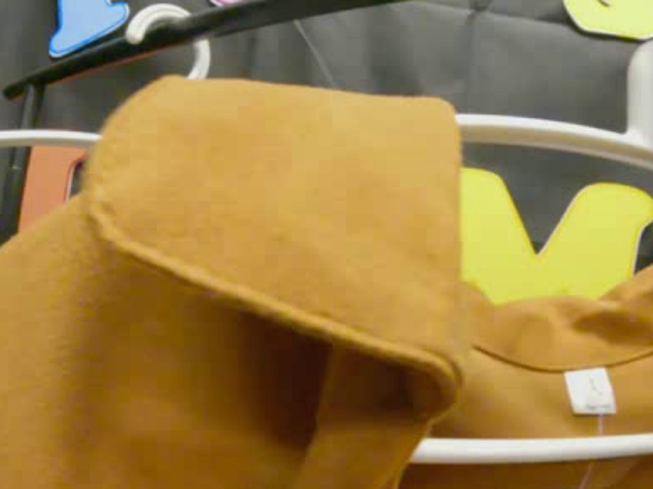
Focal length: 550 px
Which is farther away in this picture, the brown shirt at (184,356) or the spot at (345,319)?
The brown shirt at (184,356)
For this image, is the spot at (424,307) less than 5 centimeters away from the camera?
No
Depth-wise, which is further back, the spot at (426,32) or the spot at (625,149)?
The spot at (426,32)
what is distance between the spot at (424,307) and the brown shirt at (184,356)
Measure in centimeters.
5.4 centimeters
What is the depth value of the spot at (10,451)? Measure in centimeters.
9.2 centimeters
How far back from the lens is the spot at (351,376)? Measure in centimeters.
9.0 centimeters
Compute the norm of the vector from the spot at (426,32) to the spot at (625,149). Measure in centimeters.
65.6 centimeters
